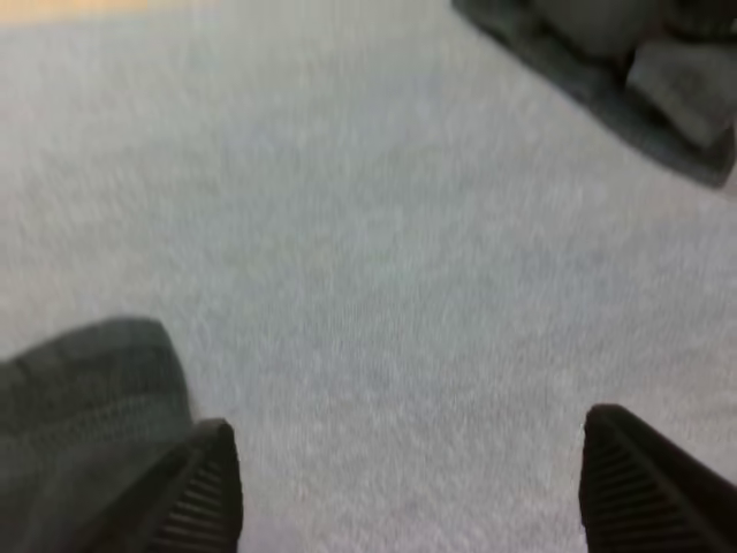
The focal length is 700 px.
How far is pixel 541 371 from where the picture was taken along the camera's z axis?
0.446 m

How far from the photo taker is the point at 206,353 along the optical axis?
0.432 meters

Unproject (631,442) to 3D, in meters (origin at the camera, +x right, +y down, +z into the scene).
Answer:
(0.033, 0.020, 0.093)

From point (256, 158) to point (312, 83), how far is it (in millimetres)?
87

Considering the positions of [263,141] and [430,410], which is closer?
[430,410]

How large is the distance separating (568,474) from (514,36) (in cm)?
36.3

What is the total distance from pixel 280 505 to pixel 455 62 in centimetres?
37.8

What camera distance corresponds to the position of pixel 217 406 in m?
0.416

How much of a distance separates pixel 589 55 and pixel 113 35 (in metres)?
0.380

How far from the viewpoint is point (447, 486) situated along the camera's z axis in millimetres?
404

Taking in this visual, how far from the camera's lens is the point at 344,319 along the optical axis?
1.484 feet

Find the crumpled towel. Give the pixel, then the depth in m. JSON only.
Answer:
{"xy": [622, 57], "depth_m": 0.566}

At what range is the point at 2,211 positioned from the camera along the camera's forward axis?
1.538 ft

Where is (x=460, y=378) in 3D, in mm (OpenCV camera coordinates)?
(48, 56, 439)

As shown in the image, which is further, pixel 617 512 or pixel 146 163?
pixel 146 163

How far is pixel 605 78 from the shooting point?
1.874 feet

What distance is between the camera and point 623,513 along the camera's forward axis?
0.093 metres

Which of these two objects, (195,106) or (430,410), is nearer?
(430,410)

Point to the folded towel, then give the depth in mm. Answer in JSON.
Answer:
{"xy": [81, 415], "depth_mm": 377}
